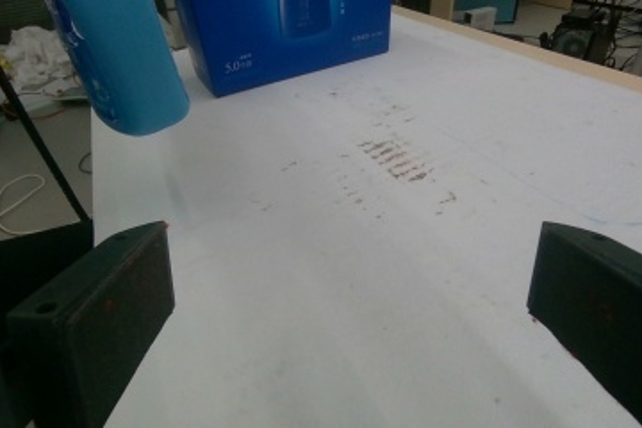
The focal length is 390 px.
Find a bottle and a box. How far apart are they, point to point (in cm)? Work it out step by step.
Bottle: pixel (107, 29), depth ≈ 23.8 cm
Box: pixel (259, 41), depth ≈ 40.5 cm
Gap in the image plane ≈ 9.7 cm
Depth gap = 40.5 - 23.8 = 16.7 cm
Straight-line distance = sqrt(gap in the image plane^2 + depth gap^2) = sqrt(9.7^2 + 16.7^2) = 19.3 cm
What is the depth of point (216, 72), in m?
0.406
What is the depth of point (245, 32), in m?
0.394
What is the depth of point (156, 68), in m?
0.263
